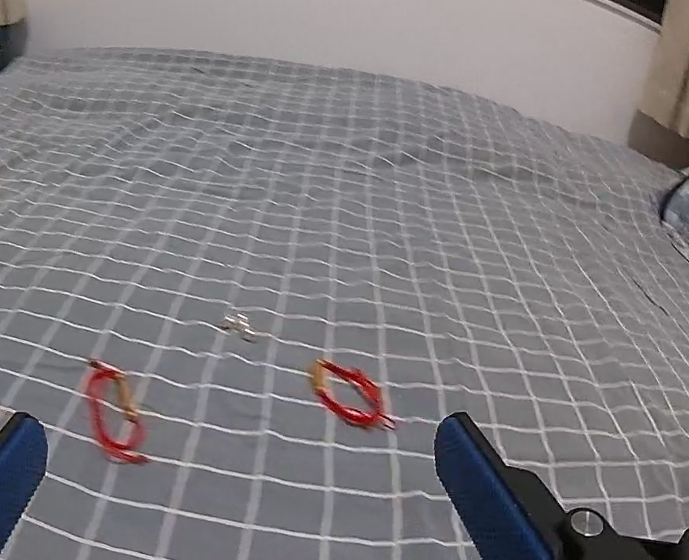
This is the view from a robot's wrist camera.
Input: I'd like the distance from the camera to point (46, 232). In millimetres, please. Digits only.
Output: 492
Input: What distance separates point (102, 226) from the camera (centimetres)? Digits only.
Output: 52.6
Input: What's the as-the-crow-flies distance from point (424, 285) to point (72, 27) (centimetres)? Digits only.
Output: 117.1
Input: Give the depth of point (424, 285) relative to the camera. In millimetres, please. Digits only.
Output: 557
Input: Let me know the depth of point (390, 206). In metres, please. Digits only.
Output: 0.726
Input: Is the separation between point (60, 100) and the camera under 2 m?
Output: Yes.
